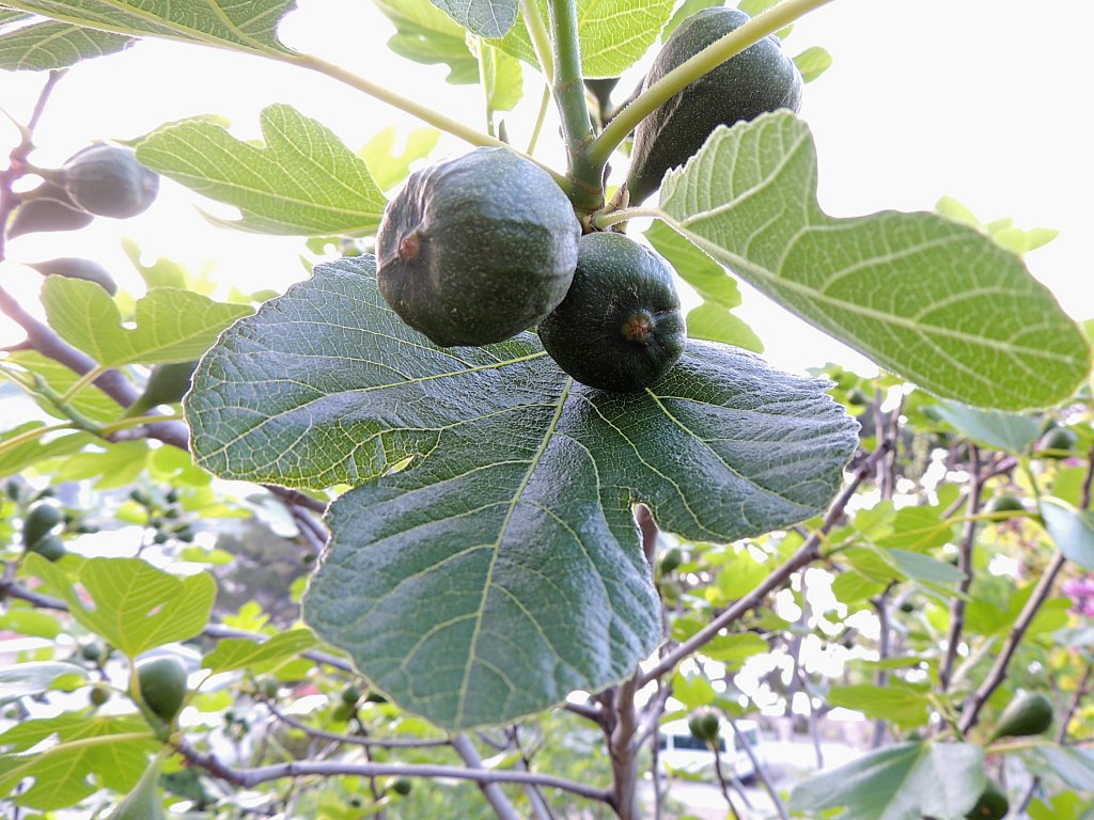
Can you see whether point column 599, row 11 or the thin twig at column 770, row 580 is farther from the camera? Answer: The thin twig at column 770, row 580
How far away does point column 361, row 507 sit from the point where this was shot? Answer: 11.7 inches
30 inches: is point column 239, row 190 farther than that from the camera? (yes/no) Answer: No
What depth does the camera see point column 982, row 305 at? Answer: 9.3 inches
